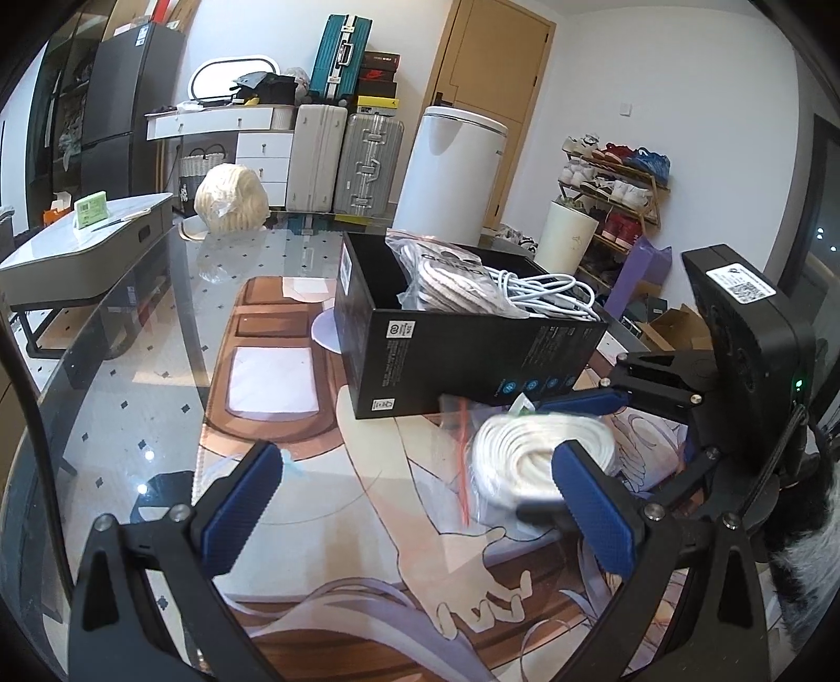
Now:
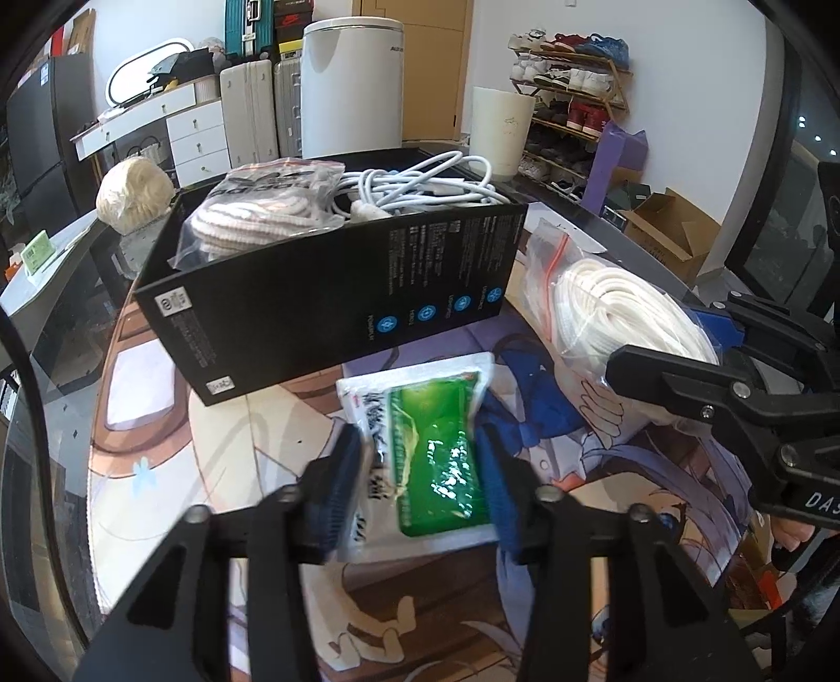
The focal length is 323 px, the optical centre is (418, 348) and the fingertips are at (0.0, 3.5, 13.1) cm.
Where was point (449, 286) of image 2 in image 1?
[551, 369]
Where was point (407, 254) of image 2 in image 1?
[542, 343]
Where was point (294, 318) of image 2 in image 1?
[463, 368]
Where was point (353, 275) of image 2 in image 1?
[511, 348]
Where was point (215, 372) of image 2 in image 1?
[386, 393]
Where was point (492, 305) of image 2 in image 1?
[567, 387]
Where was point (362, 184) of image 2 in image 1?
[501, 281]
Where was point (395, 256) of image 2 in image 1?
[536, 342]
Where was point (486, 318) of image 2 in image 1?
[561, 395]
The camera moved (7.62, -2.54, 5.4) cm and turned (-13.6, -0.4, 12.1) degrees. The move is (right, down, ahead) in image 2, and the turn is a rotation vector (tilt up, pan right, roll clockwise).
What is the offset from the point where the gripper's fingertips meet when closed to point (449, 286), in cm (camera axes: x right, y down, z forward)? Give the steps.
Match in image 1: (551, 369)
Lens distortion: too large to triangulate
Estimated depth ~ 15.3 cm
Right of the camera = (x - centre x) * depth / focal length = (449 - 418) * 15.3 / 323 = 1.5 cm
Down from the camera = (y - centre y) * depth / focal length = (286 - 348) * 15.3 / 323 = -2.9 cm
Offset = (right, down, depth) - fingertips = (1.5, -2.9, 15.3) - (0.0, 3.5, 13.1) = (1.5, -6.4, 2.2) cm
Would the fingertips close on that exact spot? no
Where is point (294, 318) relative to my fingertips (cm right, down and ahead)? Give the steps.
Match in image 1: (463, 368)
Lens distortion: small
Without the rotation = (463, 368) rotated by (13.6, 0.4, -12.1) degrees = (461, 281)
Shift in x = 461 - 294 = 167 px
Pixels from centre = 461 - 418 = 43 px
Depth = (focal length * move right - pixels from centre * move ahead) / shift = (323 * 7.62 - 43 * 5.4) / 167 = (2461.26 - 232.2) / 167 = 2229.06 / 167 = 13.3 cm
Right of the camera ~ -5.4 cm
Down from the camera ~ -1.3 cm
Offset = (right, down, depth) - fingertips = (-5.4, -1.3, 13.3) - (0.0, 3.5, 13.1) = (-5.4, -4.8, 0.2) cm
Would the fingertips close on that exact spot? no
